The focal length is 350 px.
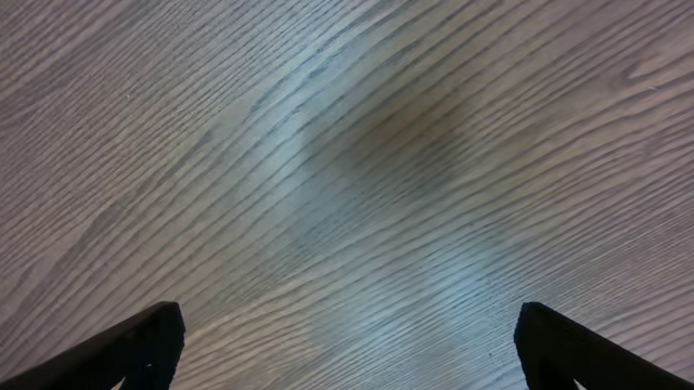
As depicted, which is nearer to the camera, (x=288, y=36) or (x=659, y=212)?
(x=288, y=36)

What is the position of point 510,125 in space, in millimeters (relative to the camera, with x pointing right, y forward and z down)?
(109, 230, -45)

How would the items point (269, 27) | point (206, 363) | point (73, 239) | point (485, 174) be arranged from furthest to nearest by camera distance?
point (206, 363) > point (73, 239) > point (485, 174) > point (269, 27)

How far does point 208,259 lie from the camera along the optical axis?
27.0 cm

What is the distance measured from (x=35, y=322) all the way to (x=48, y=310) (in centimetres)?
1.9

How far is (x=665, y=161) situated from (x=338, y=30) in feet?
0.763

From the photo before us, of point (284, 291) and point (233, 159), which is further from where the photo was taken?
point (284, 291)

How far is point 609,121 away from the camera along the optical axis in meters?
0.227

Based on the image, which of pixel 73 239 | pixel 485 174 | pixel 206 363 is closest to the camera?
pixel 485 174

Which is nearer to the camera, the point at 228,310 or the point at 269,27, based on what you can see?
the point at 269,27

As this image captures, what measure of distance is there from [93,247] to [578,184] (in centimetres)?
36.1

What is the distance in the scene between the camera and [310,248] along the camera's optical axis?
10.35 inches

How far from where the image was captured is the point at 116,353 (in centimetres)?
7.0

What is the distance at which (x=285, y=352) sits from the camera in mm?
292

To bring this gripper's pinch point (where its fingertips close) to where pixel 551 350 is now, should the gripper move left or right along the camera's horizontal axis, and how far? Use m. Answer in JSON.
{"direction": "right", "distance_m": 0.047}

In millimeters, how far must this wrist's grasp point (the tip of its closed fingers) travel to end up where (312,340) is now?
212

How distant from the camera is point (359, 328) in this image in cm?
28.1

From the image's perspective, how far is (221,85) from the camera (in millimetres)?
231

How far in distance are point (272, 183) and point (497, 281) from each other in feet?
0.596

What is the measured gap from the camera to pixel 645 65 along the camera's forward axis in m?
0.216

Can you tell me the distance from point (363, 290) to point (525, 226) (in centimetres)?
12.7

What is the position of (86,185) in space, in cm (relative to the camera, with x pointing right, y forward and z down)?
(-19.0, 25.7, -0.6)

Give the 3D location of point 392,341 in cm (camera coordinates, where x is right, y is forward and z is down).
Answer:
(3.9, 28.4, 12.0)

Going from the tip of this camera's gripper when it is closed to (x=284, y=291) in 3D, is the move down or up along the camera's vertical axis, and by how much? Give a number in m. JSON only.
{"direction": "down", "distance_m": 0.042}

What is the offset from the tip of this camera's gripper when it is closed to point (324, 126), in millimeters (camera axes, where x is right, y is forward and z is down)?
(-13, 141, -80)

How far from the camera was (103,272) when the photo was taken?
10.93 inches
